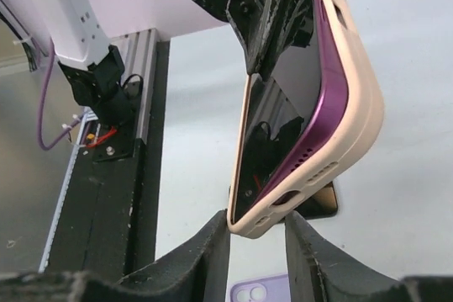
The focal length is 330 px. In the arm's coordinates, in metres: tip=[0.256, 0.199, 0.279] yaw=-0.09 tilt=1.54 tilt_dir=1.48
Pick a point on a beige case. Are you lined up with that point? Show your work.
Beige case: pixel (358, 130)
Where the gripper would land, going straight down: (257, 216)
Error right in the image ≈ 0.034 m
Error up in the image ≈ -0.019 m (measured in the arm's xy plane; from this camera angle, the point appears above the landing spot)
Image right, in the arm's axes = (cos(yaw), sin(yaw)) = (cos(-0.09), sin(-0.09)) = (0.996, -0.090)
Image up, in the arm's axes = (-sin(yaw), cos(yaw)) = (0.090, 0.996)
Move = error right × image right + error up × image up = 0.034 × (0.996, -0.090) + (-0.019) × (0.090, 0.996) = (0.032, -0.022) m
New position = tip + move = (0.256, 0.199) + (0.032, -0.022) = (0.288, 0.177) m
Distance to move = √(0.032² + (-0.022)²) = 0.039 m
Lined up (within 0.02 m)? 0.039 ≥ 0.02, so no
